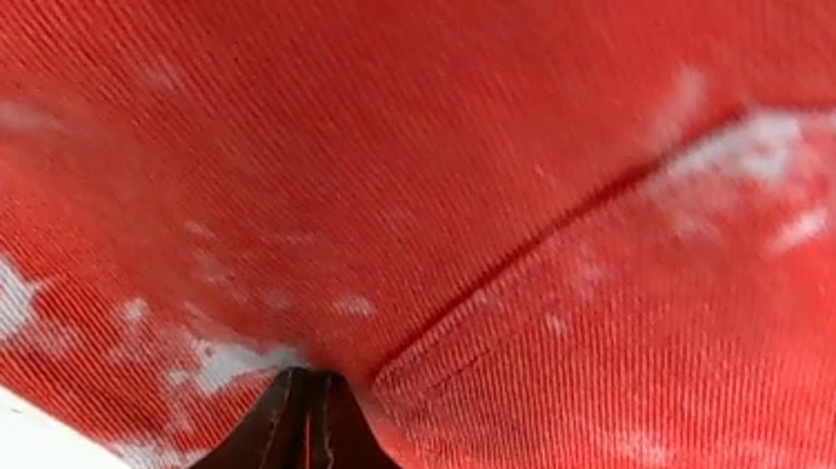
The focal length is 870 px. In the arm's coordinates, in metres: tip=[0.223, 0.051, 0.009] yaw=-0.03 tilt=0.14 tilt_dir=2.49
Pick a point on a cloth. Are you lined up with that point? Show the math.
Cloth: pixel (523, 14)
Where the gripper would land: (309, 384)
Offset right in the image ≈ 0.026 m
Offset up in the image ≈ 0.069 m
Image right, in the arm's axes = (cos(yaw), sin(yaw)) = (cos(-0.03), sin(-0.03)) = (1.000, -0.030)
Image up, in the arm's axes = (-sin(yaw), cos(yaw)) = (0.030, 1.000)
Move = offset right · image right + offset up · image up = 0.026 · (1.000, -0.030) + 0.069 · (0.030, 1.000) = (0.028, 0.068) m
Target = tip + move = (0.223, 0.051) + (0.028, 0.068) = (0.251, 0.119) m
Length of the move = √(0.028² + 0.068²) = 0.074 m
Lined up (within 0.02 m)? 0.074 ≥ 0.02, so no
